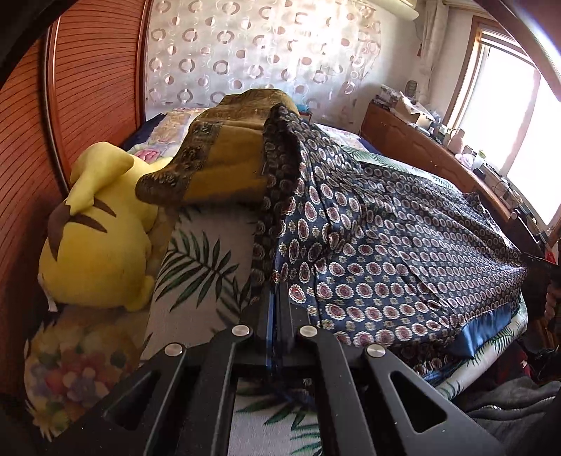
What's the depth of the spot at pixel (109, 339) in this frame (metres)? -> around 0.250 m
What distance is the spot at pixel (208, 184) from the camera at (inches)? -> around 7.3 in
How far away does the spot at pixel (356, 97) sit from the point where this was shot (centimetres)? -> around 173.4 cm
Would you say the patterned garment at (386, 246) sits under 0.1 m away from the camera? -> no
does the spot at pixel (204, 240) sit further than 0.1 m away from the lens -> yes
